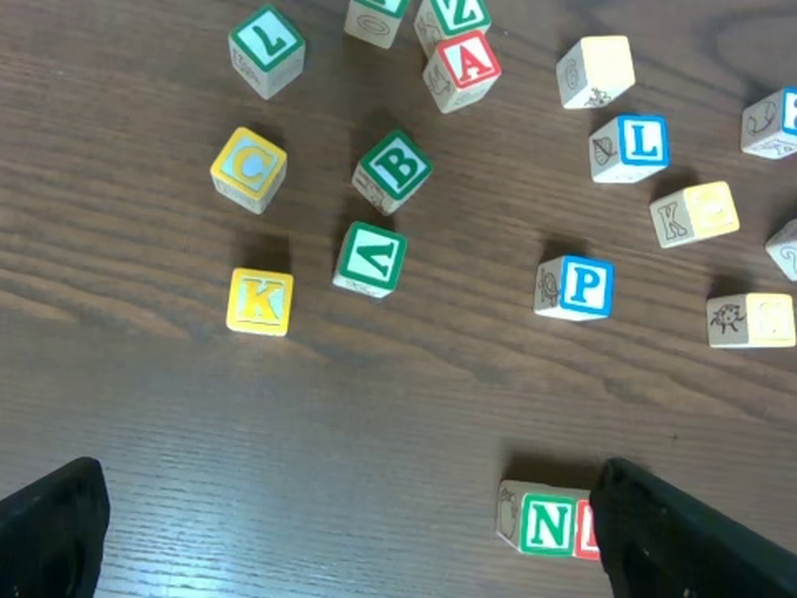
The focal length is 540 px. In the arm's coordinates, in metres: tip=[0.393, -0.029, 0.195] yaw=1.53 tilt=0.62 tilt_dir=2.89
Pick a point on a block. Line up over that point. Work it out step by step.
Block: pixel (782, 122)
Where the gripper would land: (288, 415)
Offset right in the image: about 0.289 m
Offset up in the image: about 0.176 m
Image right, in the arm's axes = (cos(yaw), sin(yaw)) = (cos(1.53), sin(1.53)) = (0.041, 0.999)
Image up, in the arm's axes = (-sin(yaw), cos(yaw)) = (-0.999, 0.041)
Move = offset right * image right + offset up * image up = 0.289 * (0.041, 0.999) + 0.176 * (-0.999, 0.041) = (-0.164, 0.296) m
Goal = tip + move = (0.393, -0.029) + (-0.164, 0.296) = (0.229, 0.267) m
Length of the move = sqrt((-0.164)^2 + 0.296^2) = 0.338 m
Lined up before moving (within 0.02 m)? 0.338 >= 0.02, so no
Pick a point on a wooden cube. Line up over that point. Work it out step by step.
Wooden cube: pixel (595, 67)
Where the gripper would land: (288, 415)
Offset right in the image: about 0.168 m
Offset up in the image: about 0.199 m
Image right, in the arm's axes = (cos(yaw), sin(yaw)) = (cos(1.53), sin(1.53)) = (0.041, 0.999)
Image up, in the arm's axes = (-sin(yaw), cos(yaw)) = (-0.999, 0.041)
Move = offset right * image right + offset up * image up = 0.168 * (0.041, 0.999) + 0.199 * (-0.999, 0.041) = (-0.192, 0.176) m
Goal = tip + move = (0.393, -0.029) + (-0.192, 0.176) = (0.201, 0.147) m
Length of the move = sqrt((-0.192)^2 + 0.176^2) = 0.260 m
Lined up before moving (within 0.02 m)? 0.260 >= 0.02, so no
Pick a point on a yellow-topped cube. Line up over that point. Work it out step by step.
Yellow-topped cube: pixel (248, 171)
Where the gripper would land: (288, 415)
Offset right in the image: about -0.025 m
Offset up in the image: about 0.123 m
Image right, in the arm's axes = (cos(yaw), sin(yaw)) = (cos(1.53), sin(1.53)) = (0.041, 0.999)
Image up, in the arm's axes = (-sin(yaw), cos(yaw)) = (-0.999, 0.041)
Move = offset right * image right + offset up * image up = -0.025 * (0.041, 0.999) + 0.123 * (-0.999, 0.041) = (-0.124, -0.020) m
Goal = tip + move = (0.393, -0.029) + (-0.124, -0.020) = (0.269, -0.049) m
Length of the move = sqrt((-0.124)^2 + (-0.020)^2) = 0.126 m
Lined up before moving (within 0.02 m)? 0.126 >= 0.02, so no
